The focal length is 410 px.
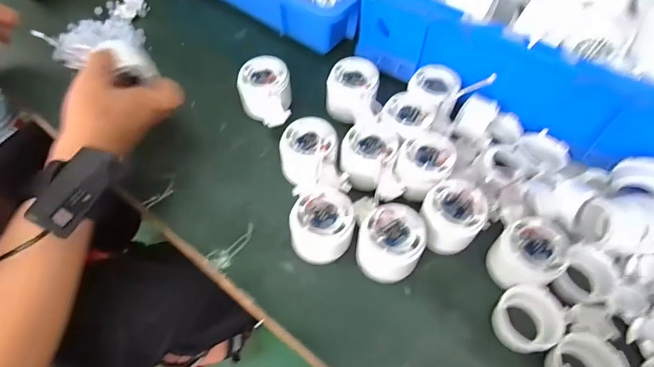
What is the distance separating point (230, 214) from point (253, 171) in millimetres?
61

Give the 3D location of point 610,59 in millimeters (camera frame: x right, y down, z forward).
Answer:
(293, -128, 420)

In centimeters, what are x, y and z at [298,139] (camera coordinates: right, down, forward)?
(-3.0, -4.6, 42.8)

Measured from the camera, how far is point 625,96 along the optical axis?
1.271 feet

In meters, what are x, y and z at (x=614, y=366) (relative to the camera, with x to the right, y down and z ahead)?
(0.238, 0.152, 0.336)

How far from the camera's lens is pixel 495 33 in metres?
0.42

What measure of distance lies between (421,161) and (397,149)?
0.093ft

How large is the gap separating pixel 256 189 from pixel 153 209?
0.11 meters

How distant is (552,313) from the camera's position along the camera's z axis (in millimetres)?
362

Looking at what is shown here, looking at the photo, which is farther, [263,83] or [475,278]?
[263,83]

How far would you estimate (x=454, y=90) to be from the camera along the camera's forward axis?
0.47m

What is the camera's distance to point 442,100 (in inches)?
18.56

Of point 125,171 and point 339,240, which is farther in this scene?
point 125,171

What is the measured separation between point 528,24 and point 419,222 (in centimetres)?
23.2

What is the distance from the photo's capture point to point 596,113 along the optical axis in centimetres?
41.6

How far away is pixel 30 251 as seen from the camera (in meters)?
0.30

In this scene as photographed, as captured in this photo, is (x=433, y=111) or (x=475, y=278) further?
(x=433, y=111)

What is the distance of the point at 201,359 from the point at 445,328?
0.64m

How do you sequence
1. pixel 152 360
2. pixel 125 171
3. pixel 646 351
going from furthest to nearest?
pixel 152 360 > pixel 125 171 > pixel 646 351

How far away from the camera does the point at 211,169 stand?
468 mm

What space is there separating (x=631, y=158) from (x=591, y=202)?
0.09 metres

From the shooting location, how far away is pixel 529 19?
409 millimetres

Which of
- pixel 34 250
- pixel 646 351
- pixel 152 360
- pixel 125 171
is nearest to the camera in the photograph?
pixel 34 250
